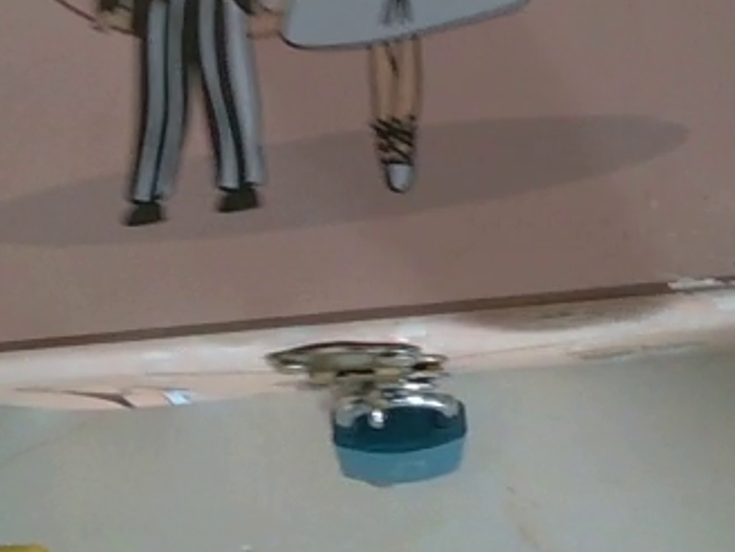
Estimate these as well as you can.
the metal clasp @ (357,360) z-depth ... 0.133 meters
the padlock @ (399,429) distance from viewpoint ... 0.156 meters
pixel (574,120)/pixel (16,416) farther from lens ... pixel (16,416)
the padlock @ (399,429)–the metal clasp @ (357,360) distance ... 0.028 meters
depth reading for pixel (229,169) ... 0.128 meters
